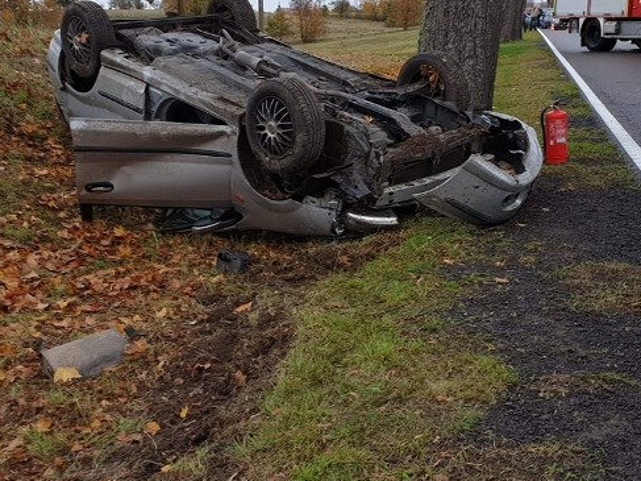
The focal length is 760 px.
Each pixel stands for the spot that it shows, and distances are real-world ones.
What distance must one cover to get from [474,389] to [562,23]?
22558 millimetres

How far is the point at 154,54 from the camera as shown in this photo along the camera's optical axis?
5.99 m

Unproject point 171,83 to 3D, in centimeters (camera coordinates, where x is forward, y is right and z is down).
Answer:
(540, -106, -111)

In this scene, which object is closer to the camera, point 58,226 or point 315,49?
point 58,226

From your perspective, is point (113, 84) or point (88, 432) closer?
point (88, 432)

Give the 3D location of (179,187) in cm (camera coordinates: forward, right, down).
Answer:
(517, -96, -36)

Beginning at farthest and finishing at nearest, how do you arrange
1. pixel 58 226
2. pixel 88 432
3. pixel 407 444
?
pixel 58 226, pixel 88 432, pixel 407 444

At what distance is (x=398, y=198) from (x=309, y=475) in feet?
8.42

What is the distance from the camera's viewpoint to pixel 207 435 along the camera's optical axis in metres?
2.94

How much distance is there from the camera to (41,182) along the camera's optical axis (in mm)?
6276

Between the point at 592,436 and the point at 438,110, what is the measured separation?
3.36m

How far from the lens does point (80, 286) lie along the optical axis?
4.76 metres

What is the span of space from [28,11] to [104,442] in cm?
1257

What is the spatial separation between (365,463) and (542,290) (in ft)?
5.26

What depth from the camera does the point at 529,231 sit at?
460 cm

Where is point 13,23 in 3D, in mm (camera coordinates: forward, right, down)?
(12607, -5096, -3609)

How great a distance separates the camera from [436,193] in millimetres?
4458

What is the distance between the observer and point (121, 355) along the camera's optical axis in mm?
3793

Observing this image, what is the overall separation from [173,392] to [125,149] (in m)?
2.26

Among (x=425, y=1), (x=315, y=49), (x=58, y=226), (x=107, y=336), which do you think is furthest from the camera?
(x=315, y=49)

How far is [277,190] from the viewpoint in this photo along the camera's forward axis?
5028 mm

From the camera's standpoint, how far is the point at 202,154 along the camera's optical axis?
5.05m

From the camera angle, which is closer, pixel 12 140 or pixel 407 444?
pixel 407 444
